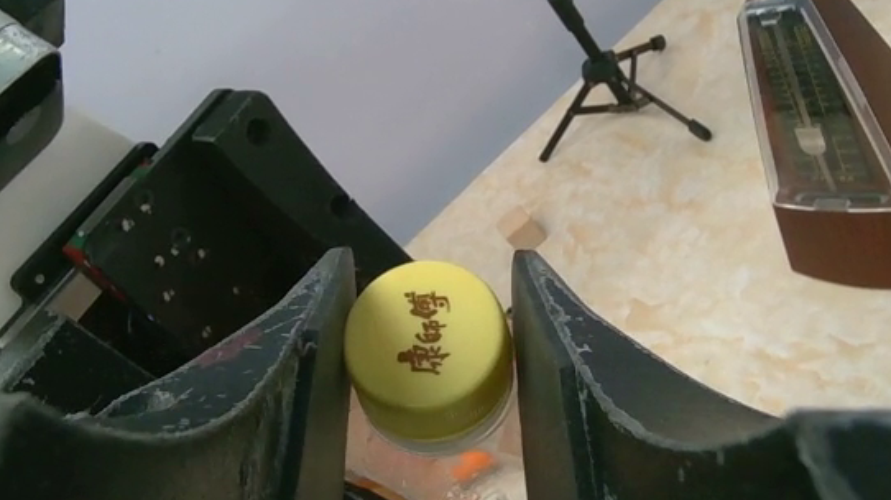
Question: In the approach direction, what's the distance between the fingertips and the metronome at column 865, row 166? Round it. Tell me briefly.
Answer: The metronome at column 865, row 166 is 7 inches ahead.

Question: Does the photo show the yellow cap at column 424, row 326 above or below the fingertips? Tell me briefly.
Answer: In the photo, the yellow cap at column 424, row 326 is below the fingertips.

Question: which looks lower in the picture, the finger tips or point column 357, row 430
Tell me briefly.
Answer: Point column 357, row 430 is lower in the picture.

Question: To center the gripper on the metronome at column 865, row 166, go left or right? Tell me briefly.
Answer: Right, I think.

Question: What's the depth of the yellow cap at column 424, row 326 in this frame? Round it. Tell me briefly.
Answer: 5 inches, roughly.

